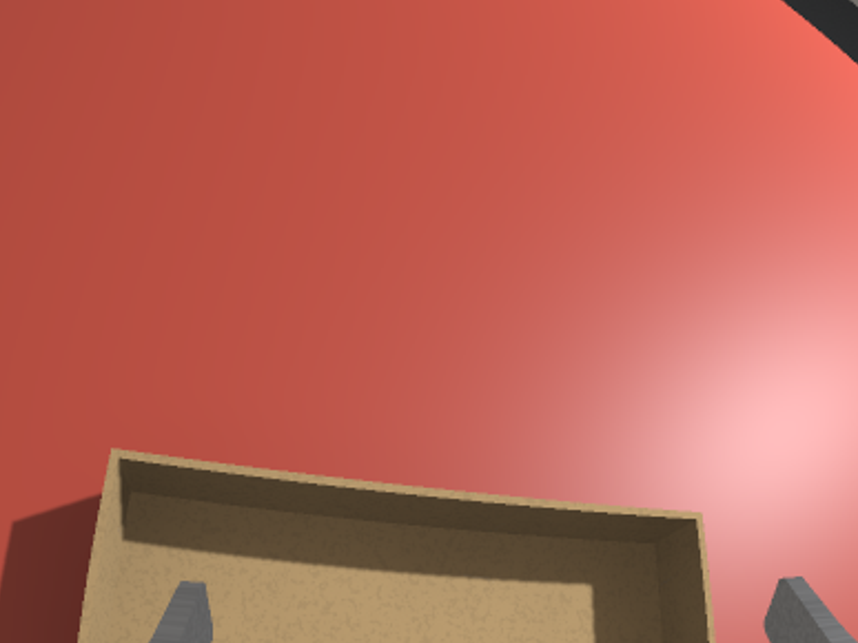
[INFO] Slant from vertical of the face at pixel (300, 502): 1°
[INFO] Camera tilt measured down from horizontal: 53°
